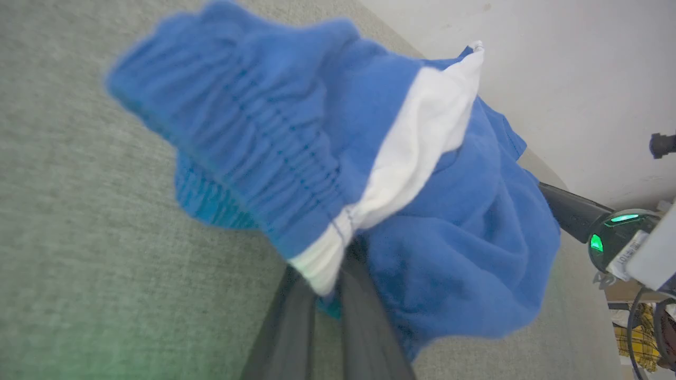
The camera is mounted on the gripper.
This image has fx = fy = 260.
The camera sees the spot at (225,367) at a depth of 7.1 centimetres.
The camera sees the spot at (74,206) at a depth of 6.4 centimetres.
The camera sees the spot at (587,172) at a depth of 63.3 centimetres.
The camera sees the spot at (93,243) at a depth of 6.4 centimetres.
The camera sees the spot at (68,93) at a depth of 7.1 centimetres.
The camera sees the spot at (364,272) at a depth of 7.2 centimetres.
